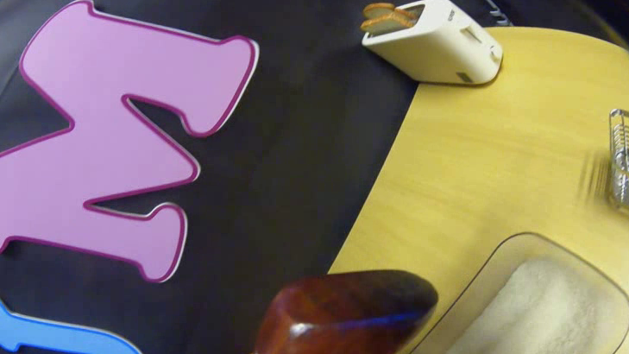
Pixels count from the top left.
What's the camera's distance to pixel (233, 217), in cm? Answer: 36.5 cm from the camera.
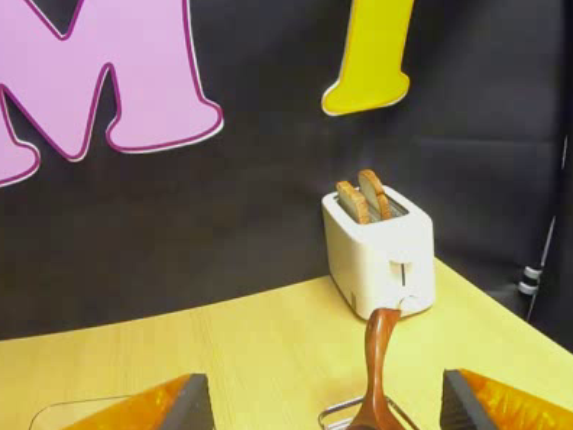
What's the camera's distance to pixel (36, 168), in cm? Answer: 53.2 cm from the camera.
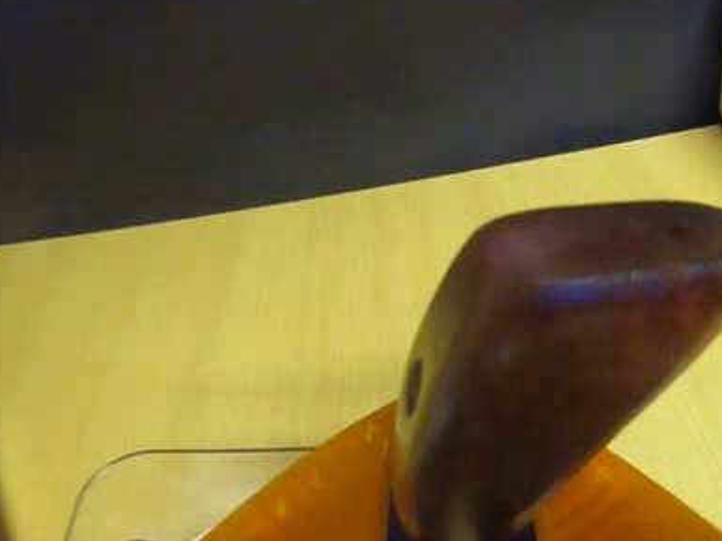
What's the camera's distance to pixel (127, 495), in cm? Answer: 32.1 cm from the camera.
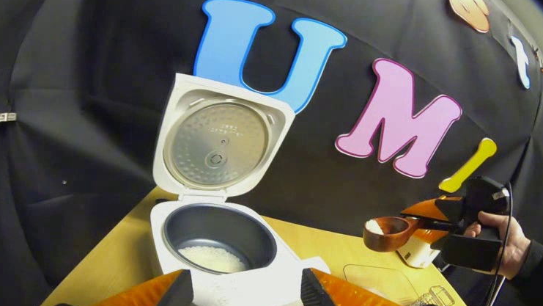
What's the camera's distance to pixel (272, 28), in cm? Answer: 45.6 cm from the camera.
